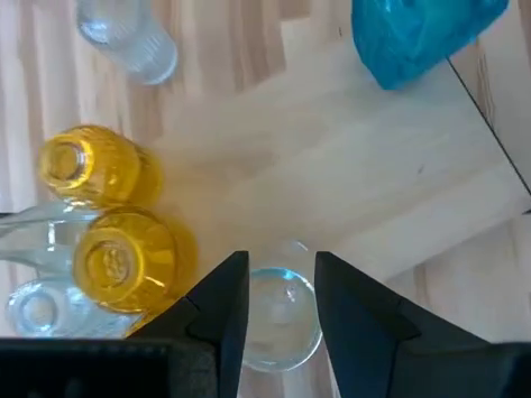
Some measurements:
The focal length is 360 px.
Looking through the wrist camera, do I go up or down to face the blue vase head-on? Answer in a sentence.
For pointing at the blue vase, the required shift in the wrist image is up.
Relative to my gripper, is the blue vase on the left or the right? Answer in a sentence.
Relative to the gripper, the blue vase is on the right.
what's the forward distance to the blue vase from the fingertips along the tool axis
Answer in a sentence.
Counting only the direction the gripper points, the blue vase is ahead of the jaw tips by 5.6 inches.
